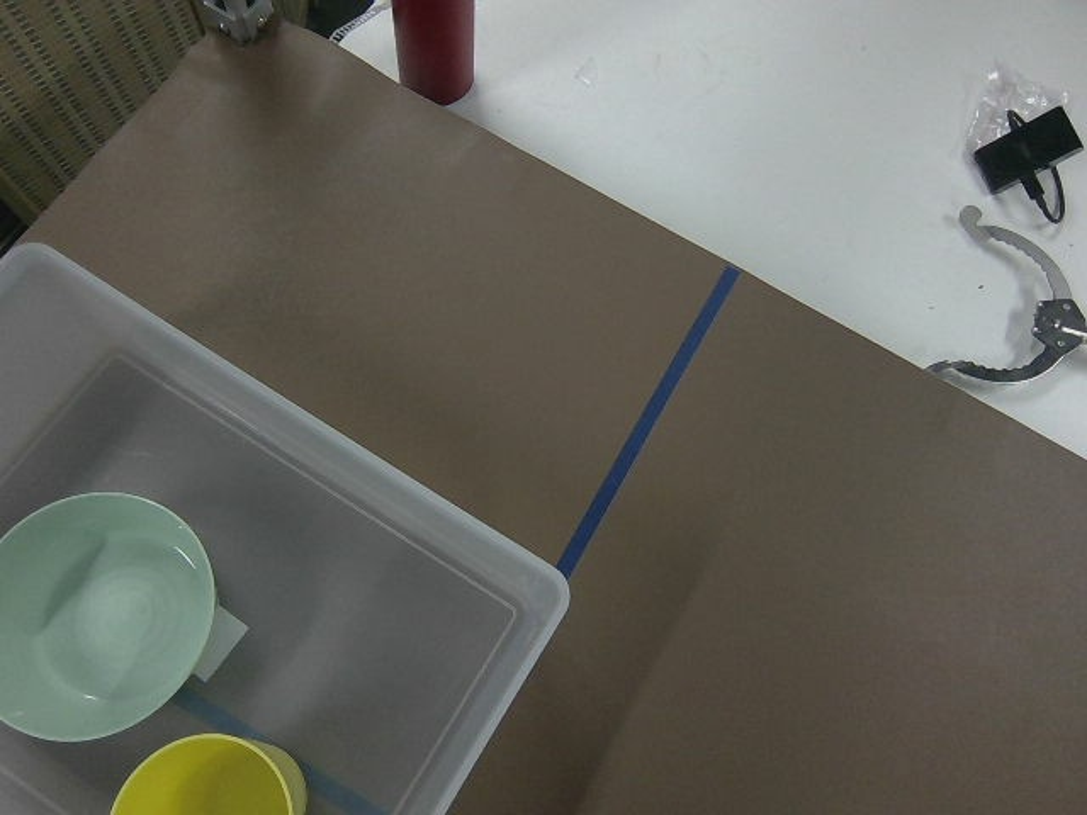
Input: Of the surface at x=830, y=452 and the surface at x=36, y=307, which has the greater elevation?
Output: the surface at x=36, y=307
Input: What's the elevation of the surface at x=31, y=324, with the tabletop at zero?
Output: 5.9 centimeters
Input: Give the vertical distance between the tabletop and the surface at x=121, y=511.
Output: 1.8 centimeters
